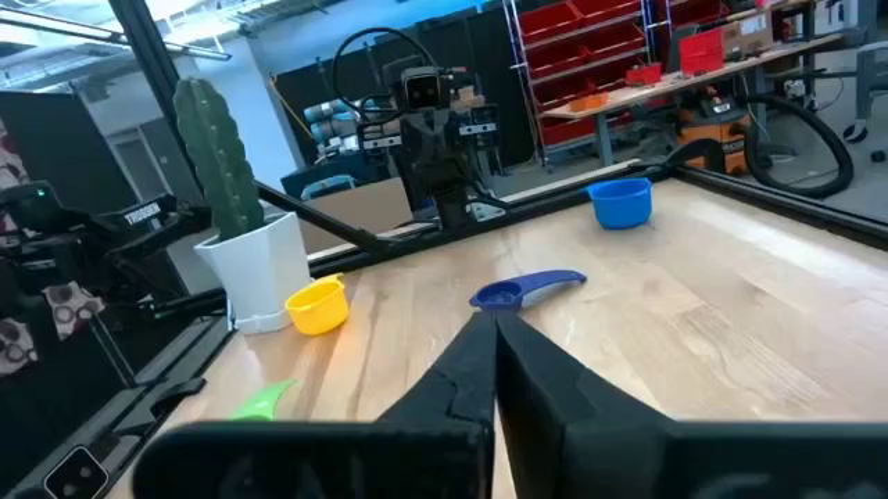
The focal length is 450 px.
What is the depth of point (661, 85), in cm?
285.9
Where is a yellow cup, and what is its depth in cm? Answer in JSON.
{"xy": [315, 305], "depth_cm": 55.2}
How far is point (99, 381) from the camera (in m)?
0.886
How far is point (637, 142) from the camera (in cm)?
382.3
